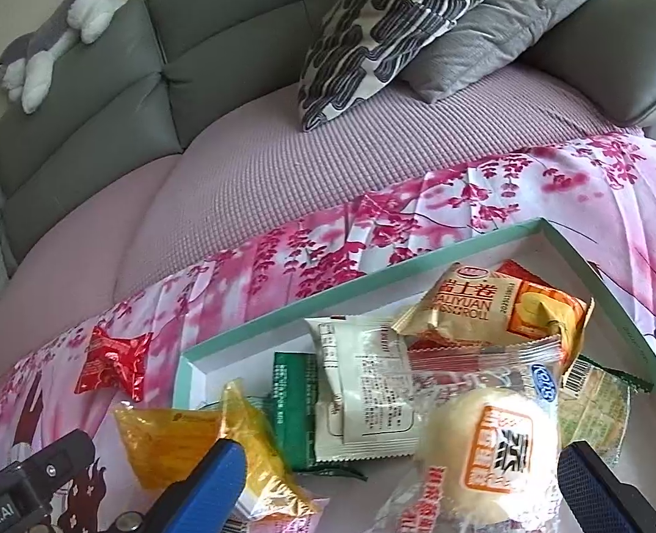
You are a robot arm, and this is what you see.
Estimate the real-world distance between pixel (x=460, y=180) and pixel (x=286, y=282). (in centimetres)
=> Just about 18.9cm.
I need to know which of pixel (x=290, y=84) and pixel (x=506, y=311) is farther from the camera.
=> Farther: pixel (x=290, y=84)
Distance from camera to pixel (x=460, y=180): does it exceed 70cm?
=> No.
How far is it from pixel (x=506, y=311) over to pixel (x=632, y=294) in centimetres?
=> My estimate is 11.9cm.
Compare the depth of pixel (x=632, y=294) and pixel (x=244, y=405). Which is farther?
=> Pixel (x=632, y=294) is farther.
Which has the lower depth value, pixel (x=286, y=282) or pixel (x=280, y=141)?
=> Looks like pixel (x=286, y=282).
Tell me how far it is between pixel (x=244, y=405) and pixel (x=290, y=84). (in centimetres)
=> roughly 82.9cm
